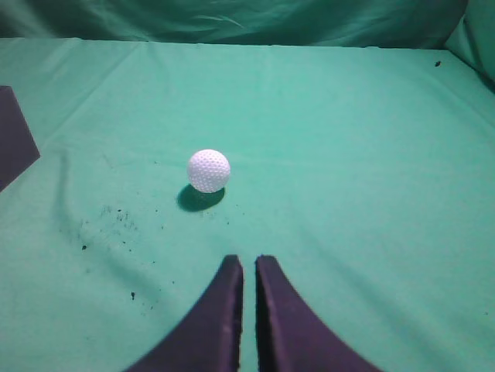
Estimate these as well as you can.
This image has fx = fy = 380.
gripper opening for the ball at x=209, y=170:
3.7 cm
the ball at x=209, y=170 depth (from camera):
32.8 cm
